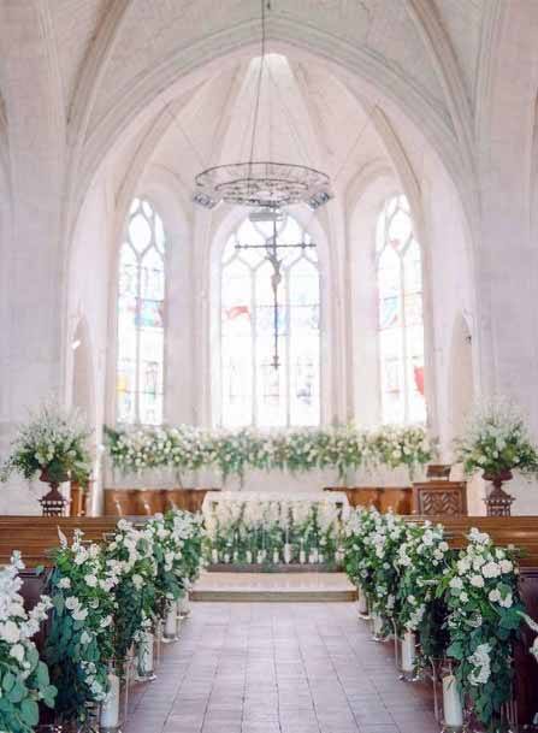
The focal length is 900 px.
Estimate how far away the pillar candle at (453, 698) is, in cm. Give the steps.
Edge pixels: (450, 674), (453, 728)
Actual size ≈ 33.5 cm
Apparent size = √((453 − 450)² + (728 − 674)²) = 54 px
Distance from the camera = focal length × actual size / apparent size = 900 × 33.5 / 54 = 558.3 cm
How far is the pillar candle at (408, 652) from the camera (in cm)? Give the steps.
Edge pixels: (408, 631), (408, 673)
Actual size ≈ 33.1 cm
Apparent size = 673 − 631 = 42 px
Distance from the camera = focal length × actual size / apparent size = 900 × 33.1 / 42 = 709.3 cm
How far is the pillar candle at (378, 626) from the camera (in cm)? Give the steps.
Edge pixels: (375, 613), (376, 639)
Actual size ≈ 25.6 cm
Apparent size = √((376 − 375)² + (639 − 613)²) = 26 px
Distance from the camera = focal length × actual size / apparent size = 900 × 25.6 / 26 = 886.2 cm
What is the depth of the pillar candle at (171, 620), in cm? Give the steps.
Edge pixels: (171, 602), (170, 640)
Actual size ≈ 37.0 cm
Apparent size = √((171 − 170)² + (640 − 602)²) = 38 px
Distance from the camera = focal length × actual size / apparent size = 900 × 37.0 / 38 = 876.3 cm
